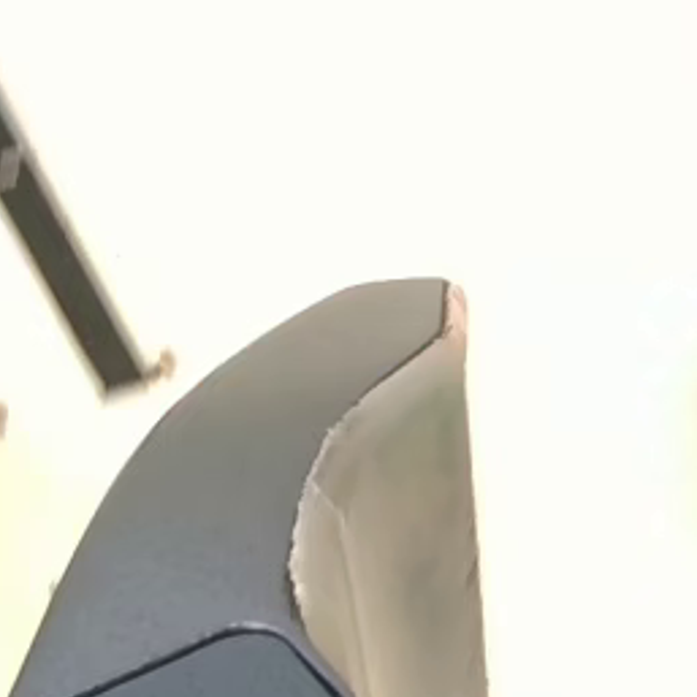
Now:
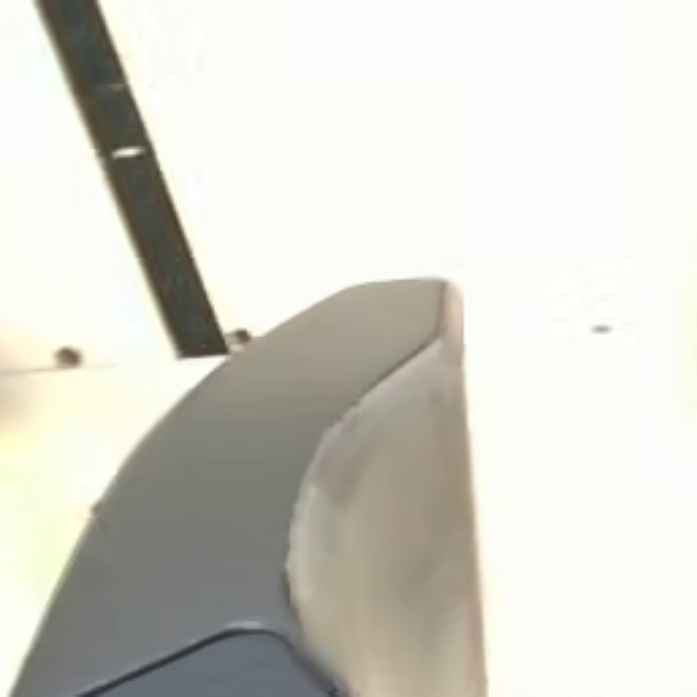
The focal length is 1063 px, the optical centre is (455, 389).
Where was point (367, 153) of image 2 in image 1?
[259, 114]
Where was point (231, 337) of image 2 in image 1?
[155, 364]
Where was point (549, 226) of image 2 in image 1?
[474, 163]
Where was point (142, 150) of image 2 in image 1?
[25, 158]
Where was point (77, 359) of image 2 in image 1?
[2, 426]
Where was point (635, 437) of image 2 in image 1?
[627, 412]
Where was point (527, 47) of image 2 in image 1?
out of view
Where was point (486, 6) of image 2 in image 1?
out of view
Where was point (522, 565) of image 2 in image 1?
[528, 598]
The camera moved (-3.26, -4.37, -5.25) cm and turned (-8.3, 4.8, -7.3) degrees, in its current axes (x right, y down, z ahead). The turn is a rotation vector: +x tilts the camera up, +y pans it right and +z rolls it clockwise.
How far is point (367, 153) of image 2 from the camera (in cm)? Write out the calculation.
Match in image 1: (259, 114)
Lens distortion: small
Corrected for the turn = (259, 114) rotated by (8.3, -4.8, 7.3) degrees = (202, -95)
Shift in y = -95 - 153 = -248 px
Pixels from centre = -95 - 389 = -484 px
Depth = (focal length · move down - pixels from centre · move ahead) / shift = (1063 · (-4.37) - (-484) · (-5.25)) / (-248) = (-4645.31 - 2541) / (-248) = -7186.31 / (-248) = 29.0 cm
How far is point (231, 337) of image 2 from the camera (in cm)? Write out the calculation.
Match in image 1: (155, 364)
Lens distortion: small
Corrected for the turn = (155, 364) rotated by (8.3, -4.8, 7.3) degrees = (66, 160)
Shift in y = 160 - 337 = -177 px
Pixels from centre = 160 - 389 = -229 px
Depth = (focal length · move down - pixels from centre · move ahead) / shift = (1063 · (-4.37) - (-229) · (-5.25)) / (-177) = (-4645.31 - 1202.25) / (-177) = -5847.56 / (-177) = 33.0 cm
